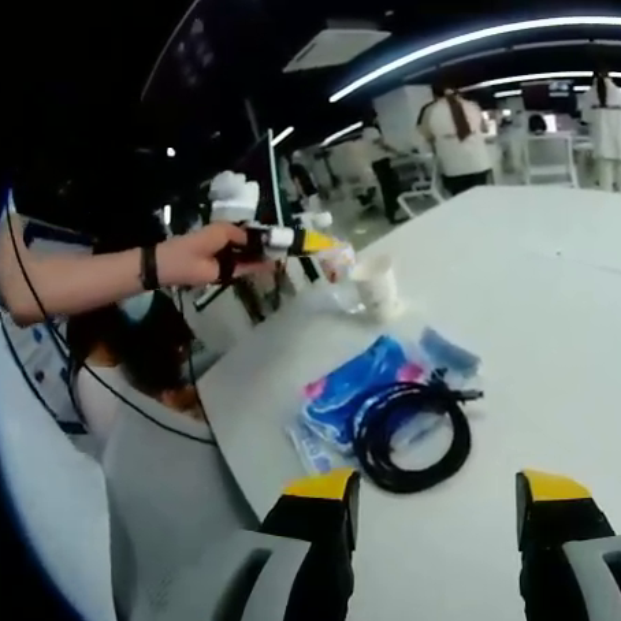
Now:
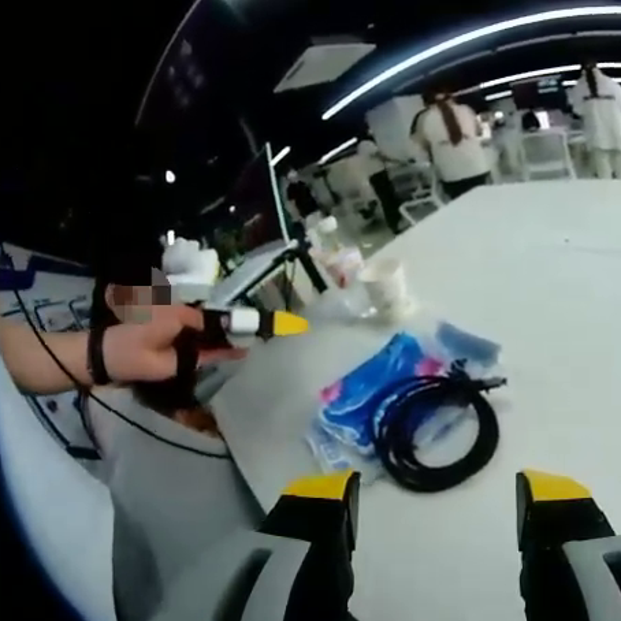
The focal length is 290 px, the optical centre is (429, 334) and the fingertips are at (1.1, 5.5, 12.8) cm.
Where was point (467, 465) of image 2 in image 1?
[440, 470]
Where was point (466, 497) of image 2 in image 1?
[439, 501]
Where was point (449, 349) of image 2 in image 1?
[431, 357]
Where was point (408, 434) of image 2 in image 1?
[386, 436]
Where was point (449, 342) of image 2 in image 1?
[431, 350]
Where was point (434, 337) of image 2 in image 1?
[418, 343]
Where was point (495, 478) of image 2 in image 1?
[465, 484]
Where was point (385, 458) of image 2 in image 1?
[362, 458]
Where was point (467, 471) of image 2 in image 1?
[439, 475]
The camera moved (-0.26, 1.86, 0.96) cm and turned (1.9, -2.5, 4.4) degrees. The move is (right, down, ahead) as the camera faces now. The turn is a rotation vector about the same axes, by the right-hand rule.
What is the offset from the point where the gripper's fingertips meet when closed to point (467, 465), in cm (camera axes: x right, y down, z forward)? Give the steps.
In image 1: (440, 470)
Lens distortion: too large to triangulate
Depth: about 21.1 cm
Right of the camera: about 3.0 cm
Down from the camera: about 10.3 cm
Offset = (right, down, depth) - fingertips = (3.0, 10.3, 21.1) - (1.1, 5.5, 12.8) = (1.9, 4.8, 8.3) cm
If I closed now, would that point be between the fingertips? no
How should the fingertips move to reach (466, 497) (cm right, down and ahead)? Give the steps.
In image 1: (439, 501)
Lens distortion: too large to triangulate
Depth: about 19.9 cm
Right of the camera: about 2.9 cm
Down from the camera: about 12.7 cm
Offset = (right, down, depth) - fingertips = (2.9, 12.7, 19.9) - (1.1, 5.5, 12.8) = (1.8, 7.2, 7.1) cm
If I closed now, would that point be between the fingertips? no
